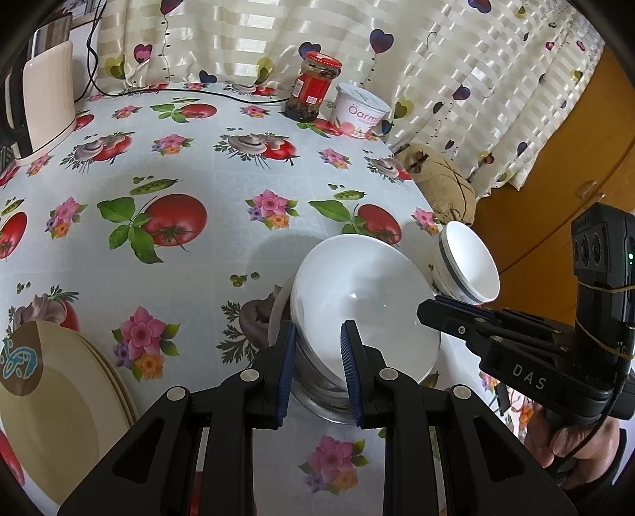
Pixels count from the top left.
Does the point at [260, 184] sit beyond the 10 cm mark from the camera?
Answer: Yes.
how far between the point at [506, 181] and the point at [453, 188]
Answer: Approx. 37.5 cm.
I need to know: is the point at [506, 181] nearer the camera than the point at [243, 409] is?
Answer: No.
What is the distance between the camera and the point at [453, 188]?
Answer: Approx. 57.1 cm.
